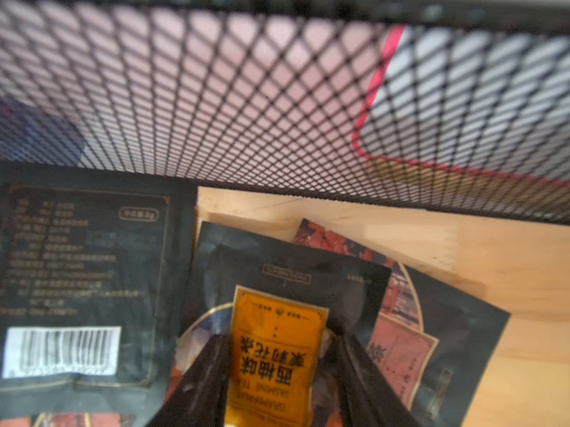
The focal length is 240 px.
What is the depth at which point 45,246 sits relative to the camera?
0.097m

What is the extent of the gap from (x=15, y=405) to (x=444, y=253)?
17.7 centimetres

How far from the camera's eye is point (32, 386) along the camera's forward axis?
9.1 cm

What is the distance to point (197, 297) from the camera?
0.103 m

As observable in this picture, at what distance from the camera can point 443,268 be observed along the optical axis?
0.335 ft

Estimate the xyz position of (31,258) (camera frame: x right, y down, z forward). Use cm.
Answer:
(-9.9, 1.7, 9.5)

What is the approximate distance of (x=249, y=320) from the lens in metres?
0.085

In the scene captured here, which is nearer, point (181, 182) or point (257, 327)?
point (257, 327)

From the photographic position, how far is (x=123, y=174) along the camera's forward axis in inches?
4.25

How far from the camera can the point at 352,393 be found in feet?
0.248

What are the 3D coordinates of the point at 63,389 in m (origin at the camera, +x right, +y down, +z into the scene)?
(-0.085, 0.063, 0.093)

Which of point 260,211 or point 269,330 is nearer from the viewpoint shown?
point 269,330

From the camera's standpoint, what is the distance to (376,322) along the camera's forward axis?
99mm

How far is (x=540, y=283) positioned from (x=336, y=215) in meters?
0.092

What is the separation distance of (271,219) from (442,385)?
98mm

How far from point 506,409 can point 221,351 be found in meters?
0.121

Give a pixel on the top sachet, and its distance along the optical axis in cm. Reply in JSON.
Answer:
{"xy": [290, 265], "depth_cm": 9.8}
